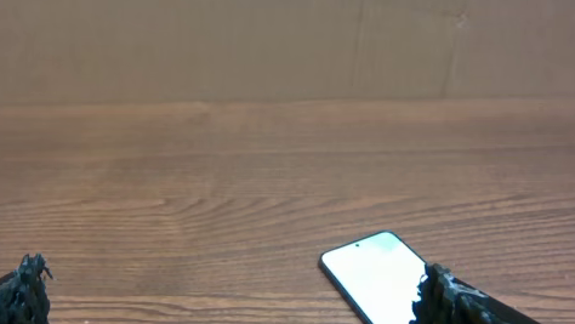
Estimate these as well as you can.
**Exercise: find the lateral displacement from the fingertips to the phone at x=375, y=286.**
Estimate: 0.104 m right.

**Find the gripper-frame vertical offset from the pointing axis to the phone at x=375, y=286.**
You'd move 0.151 m down.

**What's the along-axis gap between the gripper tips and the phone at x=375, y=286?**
About 0.150 m, forward only.

